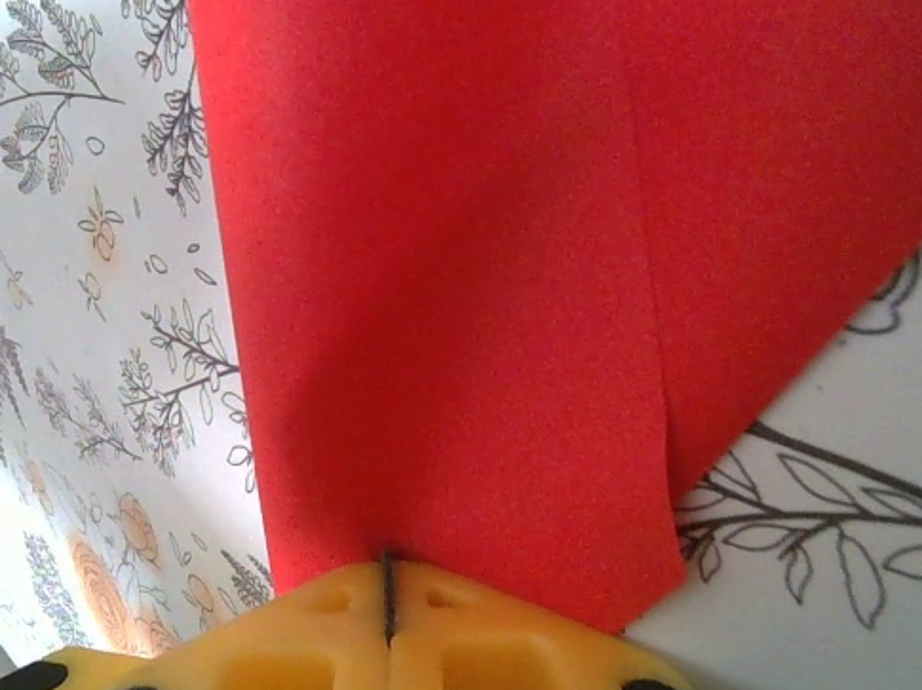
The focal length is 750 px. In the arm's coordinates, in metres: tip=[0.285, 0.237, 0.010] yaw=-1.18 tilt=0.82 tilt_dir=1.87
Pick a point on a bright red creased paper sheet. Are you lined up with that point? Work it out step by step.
Bright red creased paper sheet: at (573, 149)
Going straight down, the gripper lands at: (404, 588)
Error right in the picture ≈ 0.020 m
Error up in the picture ≈ 0.058 m
Picture right, in the arm's axes = (cos(yaw), sin(yaw)) = (cos(-1.18), sin(-1.18)) = (0.381, -0.925)
Picture up, in the arm's axes = (-sin(yaw), cos(yaw)) = (0.925, 0.381)
Move = error right · picture right + error up · picture up = 0.020 · (0.381, -0.925) + 0.058 · (0.925, 0.381) = (0.061, 0.004) m
Target = tip + move = (0.285, 0.237) + (0.061, 0.004) = (0.346, 0.241) m
Distance to move = √(0.061² + 0.004²) = 0.061 m
Lined up (within 0.02 m)? 0.061 ≥ 0.02, so no
